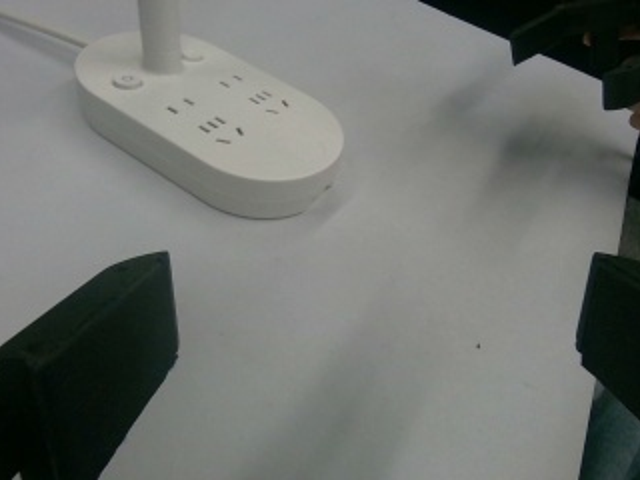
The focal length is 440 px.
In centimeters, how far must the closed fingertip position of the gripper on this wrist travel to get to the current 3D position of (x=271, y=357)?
10.3

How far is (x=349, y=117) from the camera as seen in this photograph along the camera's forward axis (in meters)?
0.339

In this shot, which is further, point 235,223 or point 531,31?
point 531,31

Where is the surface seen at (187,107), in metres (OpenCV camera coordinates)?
(-0.077, -0.078, 0.256)

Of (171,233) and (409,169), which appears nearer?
(171,233)

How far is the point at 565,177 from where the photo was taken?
343mm

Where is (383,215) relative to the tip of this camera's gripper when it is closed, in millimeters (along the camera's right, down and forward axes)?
(26, -23, 160)

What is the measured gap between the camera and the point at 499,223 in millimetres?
290

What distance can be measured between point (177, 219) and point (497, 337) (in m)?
0.184

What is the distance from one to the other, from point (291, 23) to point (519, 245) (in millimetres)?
306

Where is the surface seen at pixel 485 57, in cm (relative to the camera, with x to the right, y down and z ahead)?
(18.1, -20.0, 46.6)

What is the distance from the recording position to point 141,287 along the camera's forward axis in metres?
0.077

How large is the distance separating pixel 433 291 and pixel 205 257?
12.5cm

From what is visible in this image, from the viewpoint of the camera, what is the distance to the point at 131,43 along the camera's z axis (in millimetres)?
290

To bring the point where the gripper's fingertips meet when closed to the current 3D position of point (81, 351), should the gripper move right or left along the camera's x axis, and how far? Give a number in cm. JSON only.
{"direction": "left", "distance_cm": 4.8}

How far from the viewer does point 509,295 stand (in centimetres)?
25.0

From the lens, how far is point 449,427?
0.629 ft

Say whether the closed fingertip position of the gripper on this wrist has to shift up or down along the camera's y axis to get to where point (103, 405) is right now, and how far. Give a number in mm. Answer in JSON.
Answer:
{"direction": "down", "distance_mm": 18}

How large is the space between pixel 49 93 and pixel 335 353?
9.87 inches

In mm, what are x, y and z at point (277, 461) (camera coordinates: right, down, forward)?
(-17, 87, 171)

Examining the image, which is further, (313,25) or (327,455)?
(313,25)

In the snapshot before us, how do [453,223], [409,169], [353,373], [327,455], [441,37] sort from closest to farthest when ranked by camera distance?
[327,455], [353,373], [453,223], [409,169], [441,37]

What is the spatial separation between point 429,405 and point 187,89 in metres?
0.224

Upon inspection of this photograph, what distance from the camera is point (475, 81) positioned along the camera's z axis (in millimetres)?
423

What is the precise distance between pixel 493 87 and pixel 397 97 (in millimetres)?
119

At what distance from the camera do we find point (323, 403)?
18.9 cm

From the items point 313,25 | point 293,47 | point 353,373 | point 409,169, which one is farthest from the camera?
point 313,25
